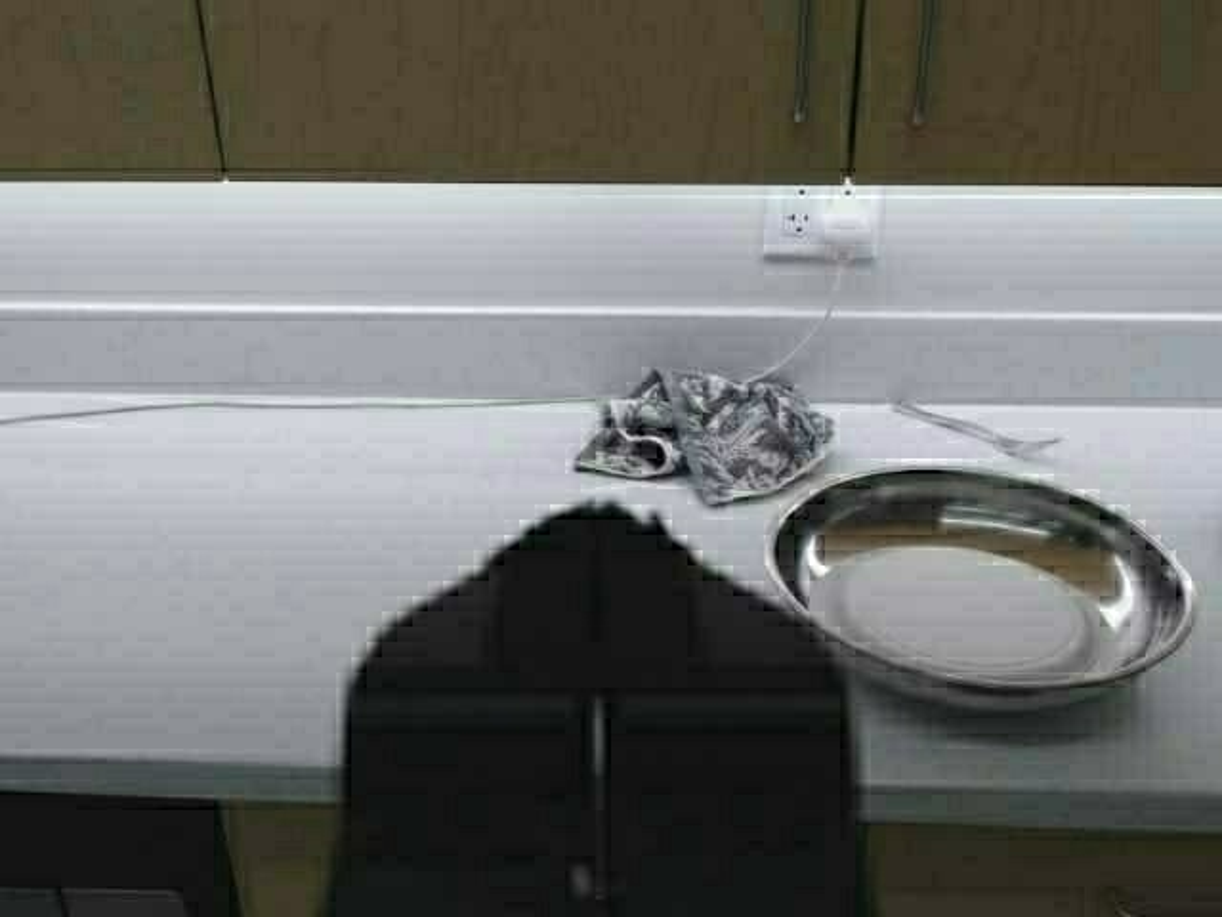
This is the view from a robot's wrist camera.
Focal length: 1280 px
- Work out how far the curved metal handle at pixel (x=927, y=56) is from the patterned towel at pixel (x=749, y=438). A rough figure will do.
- 41 cm
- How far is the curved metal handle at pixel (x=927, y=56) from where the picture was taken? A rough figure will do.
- 82 cm
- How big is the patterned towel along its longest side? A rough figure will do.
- 20 cm
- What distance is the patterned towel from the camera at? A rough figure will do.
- 115 cm
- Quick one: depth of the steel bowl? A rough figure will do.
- 98 cm
